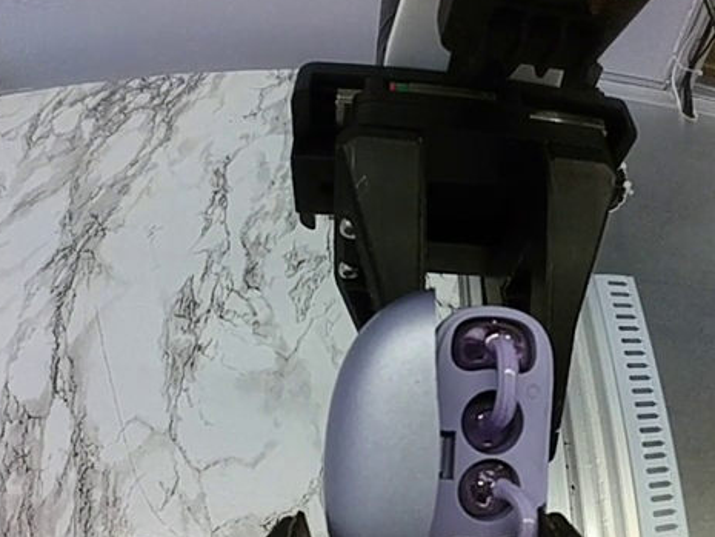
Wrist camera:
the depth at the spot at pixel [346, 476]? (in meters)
Roughly 0.080 meters
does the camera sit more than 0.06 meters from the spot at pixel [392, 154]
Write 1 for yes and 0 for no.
1
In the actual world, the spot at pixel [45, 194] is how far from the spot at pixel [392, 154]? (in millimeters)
Roughly 484 millimeters
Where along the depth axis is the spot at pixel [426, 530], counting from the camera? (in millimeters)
Roughly 75 millimeters
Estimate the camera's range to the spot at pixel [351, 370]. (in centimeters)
Roughly 8.7 centimeters
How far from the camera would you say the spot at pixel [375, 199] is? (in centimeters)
Roughly 11.8 centimeters
